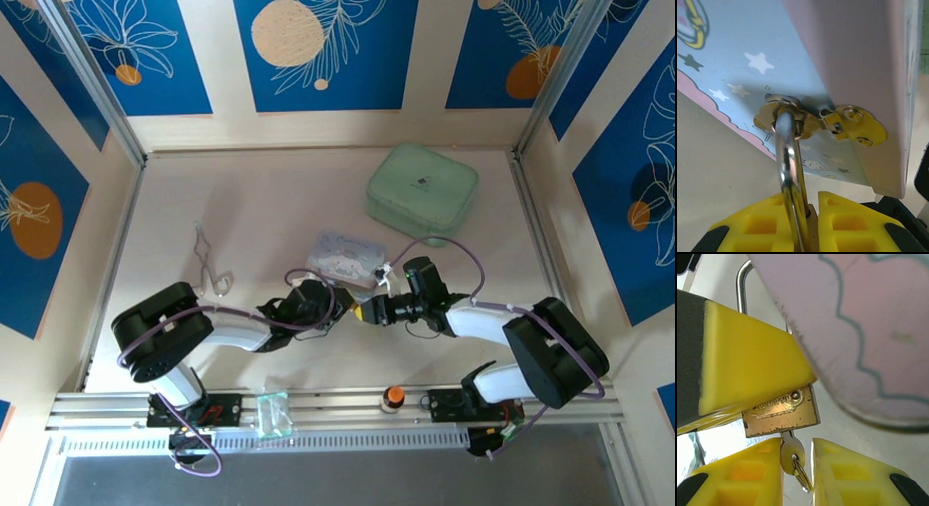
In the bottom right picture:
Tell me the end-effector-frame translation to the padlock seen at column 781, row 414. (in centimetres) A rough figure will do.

1 cm left / 2 cm up / 0 cm back

